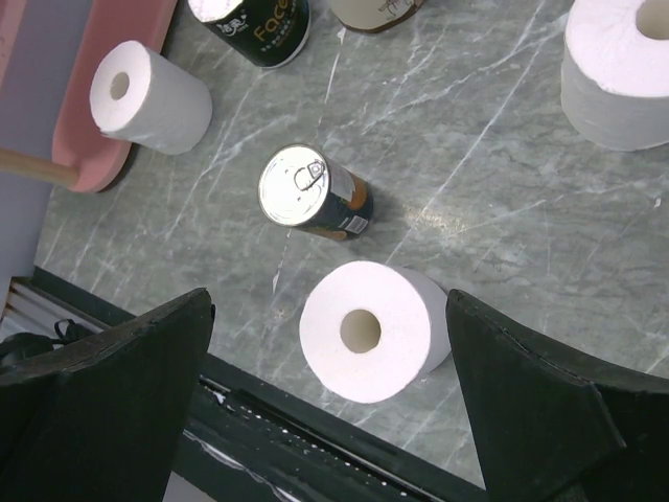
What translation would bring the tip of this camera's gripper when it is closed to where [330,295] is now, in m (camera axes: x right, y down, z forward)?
(-0.004, 0.020, 0.188)

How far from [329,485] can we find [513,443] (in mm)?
400

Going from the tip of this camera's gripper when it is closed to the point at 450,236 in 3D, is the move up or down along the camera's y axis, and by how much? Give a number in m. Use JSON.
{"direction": "up", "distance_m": 0.030}

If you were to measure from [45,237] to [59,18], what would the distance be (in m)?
0.367

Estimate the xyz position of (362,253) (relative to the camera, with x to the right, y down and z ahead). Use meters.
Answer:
(0.021, 0.005, 0.440)

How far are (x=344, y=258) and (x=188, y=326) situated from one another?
12.82 inches

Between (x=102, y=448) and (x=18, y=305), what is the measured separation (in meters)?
0.820

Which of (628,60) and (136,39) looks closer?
(628,60)

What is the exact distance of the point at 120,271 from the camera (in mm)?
610

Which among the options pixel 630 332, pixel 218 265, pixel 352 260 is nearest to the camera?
pixel 630 332

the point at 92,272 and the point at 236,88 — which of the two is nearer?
the point at 236,88

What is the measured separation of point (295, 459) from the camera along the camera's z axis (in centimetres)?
45.0

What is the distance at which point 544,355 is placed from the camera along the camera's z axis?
0.085 m

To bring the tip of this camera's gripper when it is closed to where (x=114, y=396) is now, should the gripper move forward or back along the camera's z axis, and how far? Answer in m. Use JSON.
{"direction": "back", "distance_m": 0.062}

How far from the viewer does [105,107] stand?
499 mm

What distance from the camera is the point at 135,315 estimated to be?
23.12 inches

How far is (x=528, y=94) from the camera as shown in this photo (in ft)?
1.257

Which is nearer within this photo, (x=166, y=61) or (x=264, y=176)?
(x=264, y=176)

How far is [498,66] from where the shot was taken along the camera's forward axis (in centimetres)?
39.8

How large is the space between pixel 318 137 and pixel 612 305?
1.113 feet

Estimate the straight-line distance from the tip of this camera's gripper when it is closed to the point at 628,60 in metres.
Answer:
0.262

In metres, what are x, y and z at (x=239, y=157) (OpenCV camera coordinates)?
(-0.132, -0.117, 0.528)

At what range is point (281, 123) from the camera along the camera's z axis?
1.657ft

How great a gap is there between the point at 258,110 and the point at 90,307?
408 mm

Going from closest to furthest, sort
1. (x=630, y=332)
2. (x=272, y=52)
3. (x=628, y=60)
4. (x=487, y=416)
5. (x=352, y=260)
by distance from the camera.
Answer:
(x=487, y=416) → (x=628, y=60) → (x=630, y=332) → (x=352, y=260) → (x=272, y=52)

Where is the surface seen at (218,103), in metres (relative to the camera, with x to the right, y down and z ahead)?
(-0.168, -0.198, 0.556)

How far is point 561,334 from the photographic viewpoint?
0.351m
